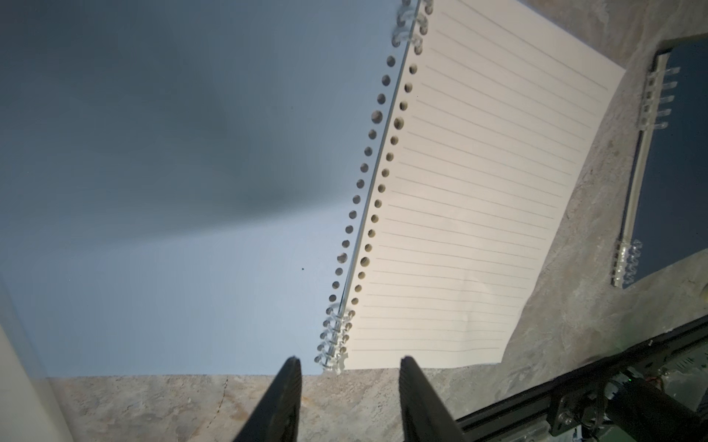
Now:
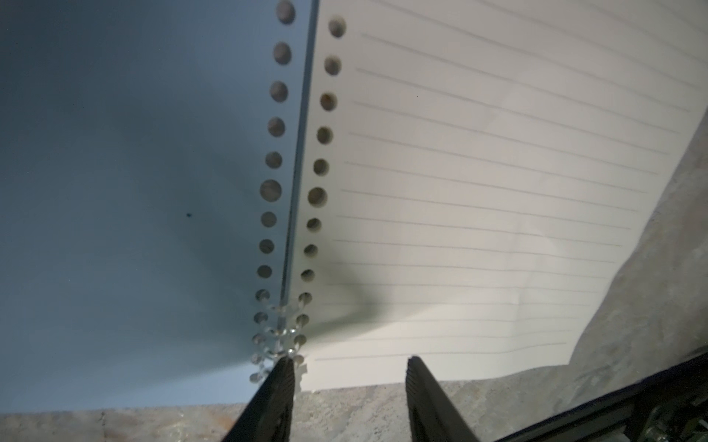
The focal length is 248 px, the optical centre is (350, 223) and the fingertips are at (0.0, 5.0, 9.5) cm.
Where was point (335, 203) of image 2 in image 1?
[372, 265]
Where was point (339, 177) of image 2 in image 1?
[376, 252]
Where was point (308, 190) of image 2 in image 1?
[361, 258]
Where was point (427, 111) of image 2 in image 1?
[419, 221]
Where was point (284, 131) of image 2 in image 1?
[352, 231]
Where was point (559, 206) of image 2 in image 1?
[488, 266]
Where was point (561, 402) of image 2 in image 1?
[500, 392]
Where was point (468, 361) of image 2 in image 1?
[438, 356]
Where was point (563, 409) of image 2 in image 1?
[501, 397]
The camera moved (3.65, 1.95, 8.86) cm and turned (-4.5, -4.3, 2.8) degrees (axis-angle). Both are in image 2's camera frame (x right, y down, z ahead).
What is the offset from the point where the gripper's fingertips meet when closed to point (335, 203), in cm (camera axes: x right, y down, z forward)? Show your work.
Same point in image 1: (372, 265)
Lens distortion: small
Corrected for the turn = (372, 265) rotated by (4.5, 4.3, -2.8) degrees = (392, 244)
Disparity in x = 392 − 335 = 57 px
Pixels from centre = 392 − 350 = 42 px
Depth = (focal length × move right − pixels from centre × move ahead) / disparity = (248 × 3.65 − 42 × 8.86) / 57 = (905.2 − 372.12) / 57 = 533.08 / 57 = 9.4 cm
Right of the camera = (x − centre x) × depth / focal length = (335 − 350) × 9.4 / 248 = -0.6 cm
Down from the camera = (y − centre y) × depth / focal length = (203 − 223) × 9.4 / 248 = -0.8 cm
From the fingertips = (right, down, depth) − fingertips = (-0.6, -0.8, 9.4) − (0.0, 5.0, 9.5) = (-0.6, -5.8, -0.1) cm
Would the fingertips close on that exact spot? no
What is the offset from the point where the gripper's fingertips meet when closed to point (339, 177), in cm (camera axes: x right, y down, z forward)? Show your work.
Same point in image 1: (376, 252)
Lens distortion: small
Corrected for the turn = (376, 252) rotated by (4.5, 4.3, -2.8) degrees = (396, 231)
Disparity in x = 396 − 339 = 57 px
Pixels from centre = 396 − 350 = 46 px
Depth = (focal length × move right − pixels from centre × move ahead) / disparity = (248 × 3.65 − 46 × 8.86) / 57 = (905.2 − 407.56) / 57 = 497.64 / 57 = 8.7 cm
Right of the camera = (x − centre x) × depth / focal length = (339 − 350) × 8.7 / 248 = -0.4 cm
Down from the camera = (y − centre y) × depth / focal length = (177 − 223) × 8.7 / 248 = -1.6 cm
From the fingertips = (right, down, depth) − fingertips = (-0.4, -1.6, 8.7) − (0.0, 5.0, 9.5) = (-0.4, -6.6, -0.8) cm
Would the fingertips close on that exact spot? no
